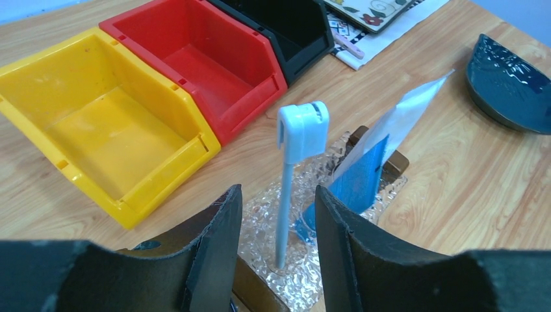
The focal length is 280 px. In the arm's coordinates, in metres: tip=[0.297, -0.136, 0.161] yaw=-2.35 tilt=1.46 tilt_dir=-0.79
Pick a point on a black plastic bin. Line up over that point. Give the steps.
Black plastic bin: at (290, 21)
Spot straight below the gripper: (262, 258)
Offset right in the picture ~ 0.025 m
Offset up in the picture ~ 0.341 m
Picture right, in the arm's axes = (cos(yaw), sin(yaw)) = (cos(-2.35), sin(-2.35)) = (-0.703, -0.711)
Picture up, in the arm's axes = (-sin(yaw), cos(yaw)) = (0.711, -0.703)
Move = offset right * picture right + offset up * picture up = 0.025 * (-0.703, -0.711) + 0.341 * (0.711, -0.703) = (0.225, -0.257) m
Goal = tip + move = (0.297, -0.136) + (0.225, -0.257) = (0.522, -0.393) m
Length of the move = sqrt(0.225**2 + (-0.257)**2) = 0.342 m
Already lined up (within 0.02 m)? 0.342 >= 0.02, so no
